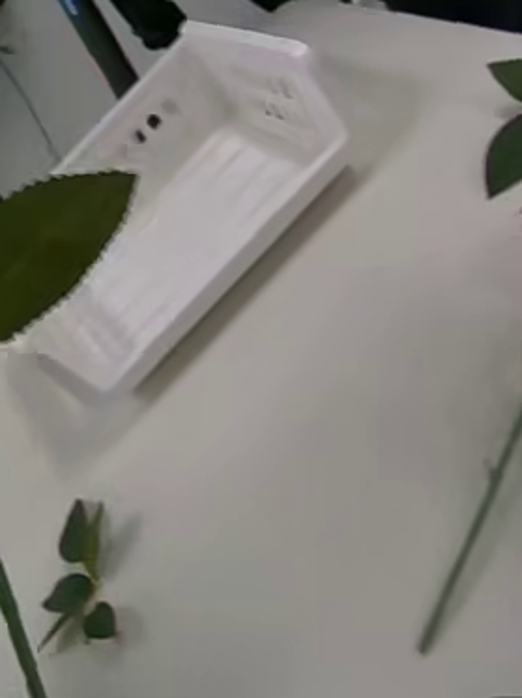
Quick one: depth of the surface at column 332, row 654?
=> 44.2 cm
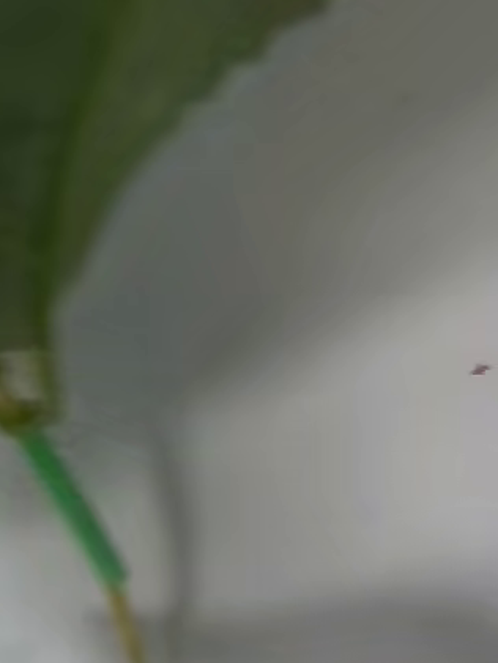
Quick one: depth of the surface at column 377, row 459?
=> 8.8 cm
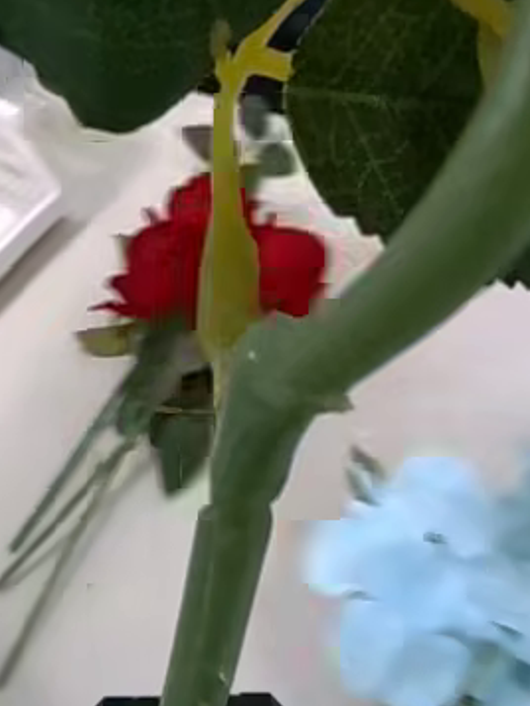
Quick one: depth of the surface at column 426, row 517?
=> 30.5 cm
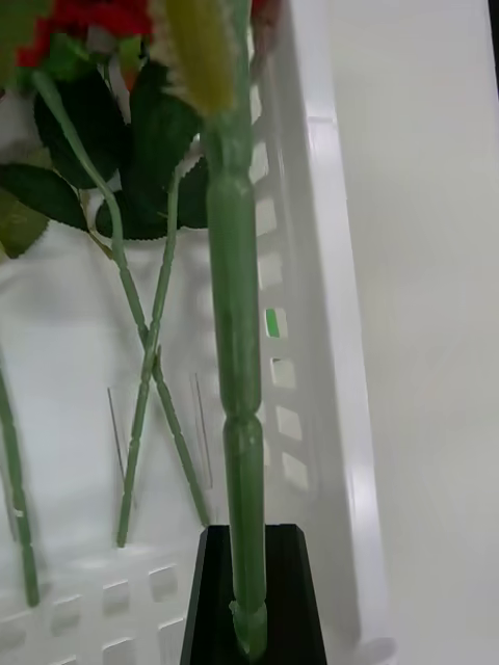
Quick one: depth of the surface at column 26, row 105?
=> 20.8 cm
